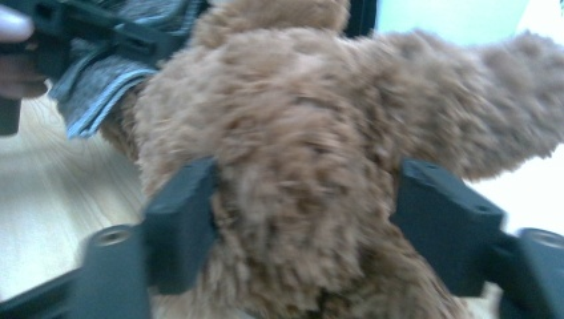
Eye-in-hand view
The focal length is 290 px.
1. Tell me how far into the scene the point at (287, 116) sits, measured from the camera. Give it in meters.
0.081 m, roughly.
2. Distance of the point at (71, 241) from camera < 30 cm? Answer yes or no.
yes
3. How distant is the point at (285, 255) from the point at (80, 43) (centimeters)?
Straight line: 20.0 cm.
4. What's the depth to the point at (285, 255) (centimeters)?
Estimated at 7.8 cm.
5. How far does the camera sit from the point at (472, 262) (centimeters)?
The camera is 6.4 cm from the point at (472, 262).
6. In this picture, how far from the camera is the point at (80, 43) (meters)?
0.187 m from the camera.
